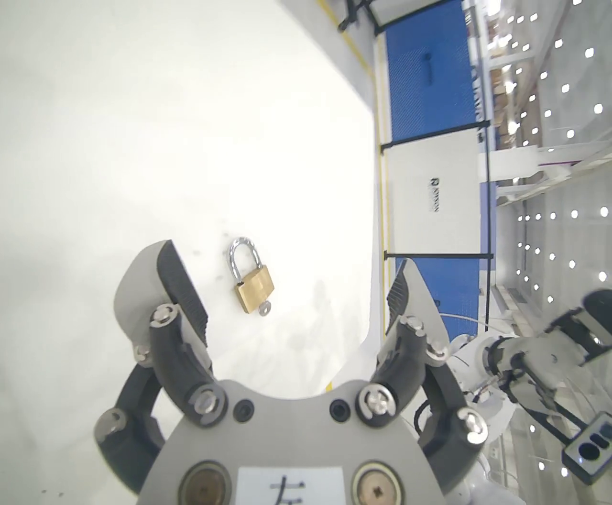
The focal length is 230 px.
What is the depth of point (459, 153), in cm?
257.5
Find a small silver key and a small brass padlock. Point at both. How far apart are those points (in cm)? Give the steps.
Small silver key: at (263, 310), depth ≈ 27.9 cm
Small brass padlock: at (253, 284), depth ≈ 25.0 cm
Gap in the image plane ≈ 3.5 cm
Depth gap = 27.9 - 25.0 = 2.9 cm
Straight-line distance = sqrt(gap in the image plane^2 + depth gap^2) = sqrt(3.5^2 + 2.9^2) = 4.5 cm
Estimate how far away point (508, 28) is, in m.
2.585
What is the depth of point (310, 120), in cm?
34.4
